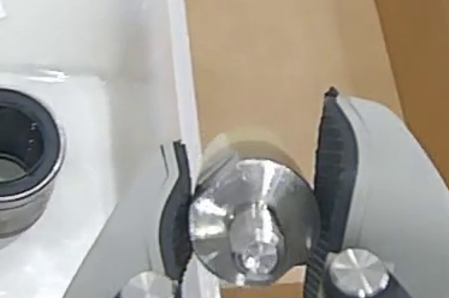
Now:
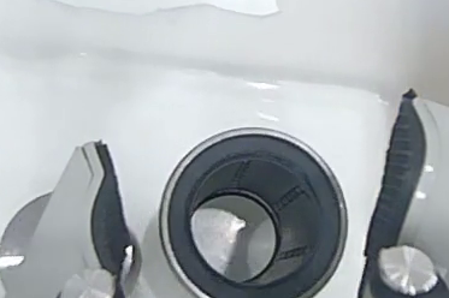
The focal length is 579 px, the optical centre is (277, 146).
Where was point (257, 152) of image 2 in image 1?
out of view
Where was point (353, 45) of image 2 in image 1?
[67, 39]
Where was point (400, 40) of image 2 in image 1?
[98, 32]
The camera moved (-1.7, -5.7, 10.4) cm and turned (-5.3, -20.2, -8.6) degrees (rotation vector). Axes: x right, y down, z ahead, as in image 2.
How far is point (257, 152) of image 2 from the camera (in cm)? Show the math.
Same point in image 1: out of view, so can't triangulate
Depth ≈ 16.5 cm
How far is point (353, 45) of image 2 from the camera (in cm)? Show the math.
Same point in image 1: (67, 39)
Lens distortion: small
With the camera's turn undone = (67, 39) rotated by (5.3, 20.2, 8.6) degrees = (298, -25)
Parallax in y = -25 - 45 = -70 px
Pixels from centre = -25 - 146 = -171 px
Depth = (focal length × move down - pixels from centre × move ahead) / parallax = (579 × (-5.7) - (-171) × 10.4) / (-70) = (-3300.3 - (-1778.4)) / (-70) = -1521.9 / (-70) = 21.7 cm
